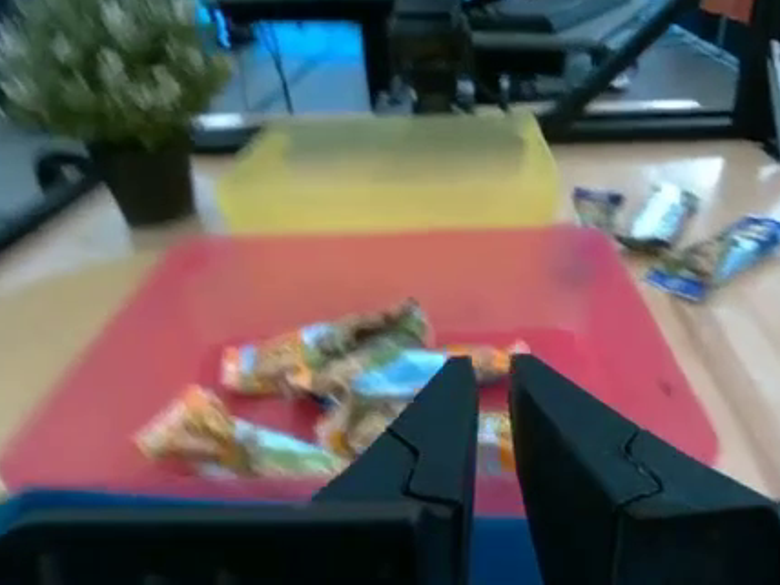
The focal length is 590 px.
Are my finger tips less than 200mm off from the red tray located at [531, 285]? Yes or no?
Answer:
No.
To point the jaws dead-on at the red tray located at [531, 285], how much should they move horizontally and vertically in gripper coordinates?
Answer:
Right: 49mm / down: 76mm.
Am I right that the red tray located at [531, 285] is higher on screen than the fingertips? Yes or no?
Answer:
Yes.
